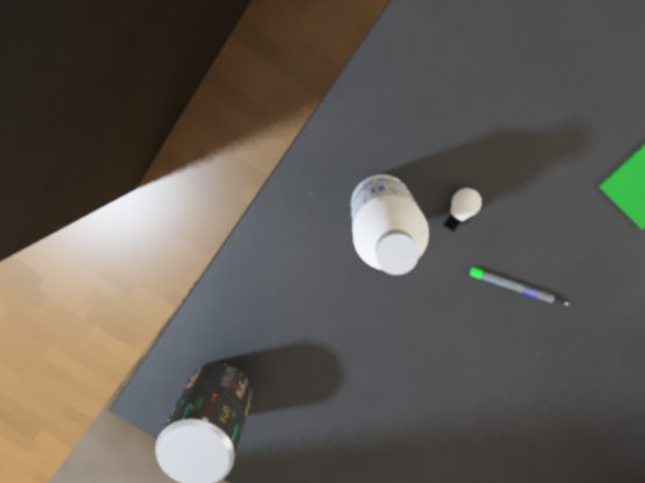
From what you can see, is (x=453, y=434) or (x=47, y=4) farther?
(x=453, y=434)

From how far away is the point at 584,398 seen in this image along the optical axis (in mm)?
586

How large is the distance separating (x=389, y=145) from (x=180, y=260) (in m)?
0.85

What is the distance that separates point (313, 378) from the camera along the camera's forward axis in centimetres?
59.1

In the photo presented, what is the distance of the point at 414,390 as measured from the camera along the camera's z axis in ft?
1.94

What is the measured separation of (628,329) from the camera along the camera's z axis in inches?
22.10

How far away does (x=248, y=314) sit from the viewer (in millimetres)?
572

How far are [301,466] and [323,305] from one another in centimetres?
20.5

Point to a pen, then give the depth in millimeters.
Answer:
[515,285], 543 millimeters

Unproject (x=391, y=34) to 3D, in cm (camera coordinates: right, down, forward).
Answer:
(6.3, -18.8, 48.6)

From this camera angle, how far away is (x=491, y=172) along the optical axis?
1.704ft

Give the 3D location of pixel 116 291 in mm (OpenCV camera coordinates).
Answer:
(-495, 121, 1280)

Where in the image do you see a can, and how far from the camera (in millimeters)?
(205, 426), 486 millimeters

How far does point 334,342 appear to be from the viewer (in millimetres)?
578

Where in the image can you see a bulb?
[462,207]

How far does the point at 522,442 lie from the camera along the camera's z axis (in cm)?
60.5

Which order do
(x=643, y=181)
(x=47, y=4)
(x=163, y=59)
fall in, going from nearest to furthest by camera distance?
(x=47, y=4), (x=643, y=181), (x=163, y=59)

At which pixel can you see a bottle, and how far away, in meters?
(388, 225), 0.396 meters

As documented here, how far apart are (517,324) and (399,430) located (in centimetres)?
17.9

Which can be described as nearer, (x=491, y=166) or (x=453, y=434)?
(x=491, y=166)

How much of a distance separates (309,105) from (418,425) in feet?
2.44
